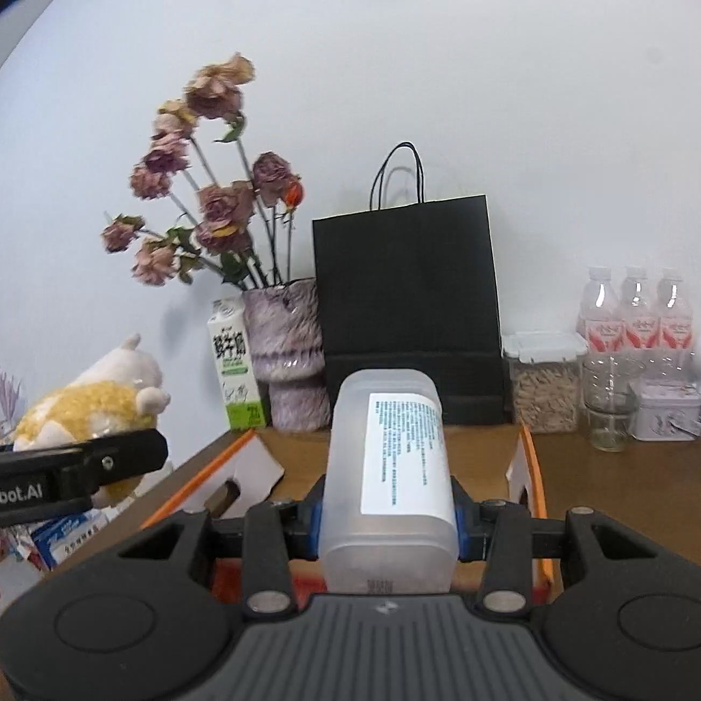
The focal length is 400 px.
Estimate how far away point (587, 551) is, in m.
0.070
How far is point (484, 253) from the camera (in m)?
0.471
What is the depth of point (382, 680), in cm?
4.0
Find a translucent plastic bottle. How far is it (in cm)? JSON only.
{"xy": [389, 522], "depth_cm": 9.3}
